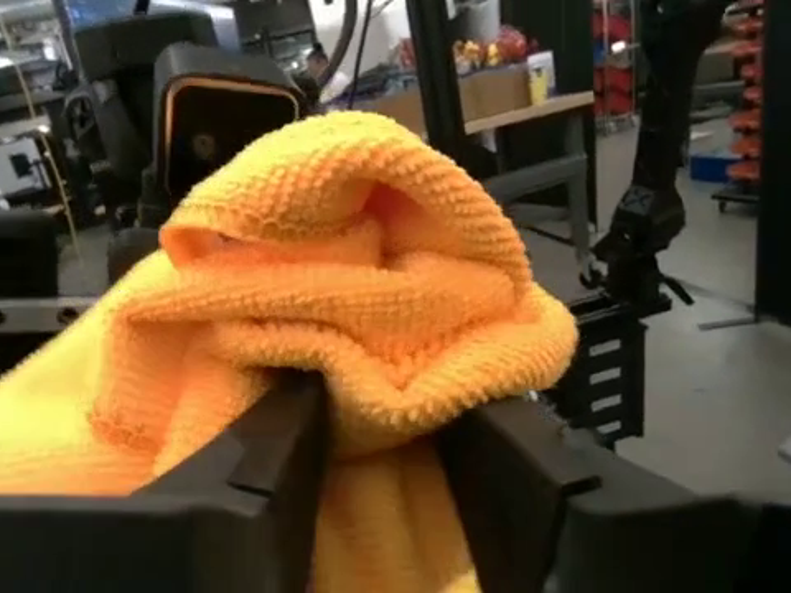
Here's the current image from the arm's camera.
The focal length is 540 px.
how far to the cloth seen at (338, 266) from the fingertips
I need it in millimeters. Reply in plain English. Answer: Straight-line range from the fingertips to the cloth seen at (338, 266): 32 mm.
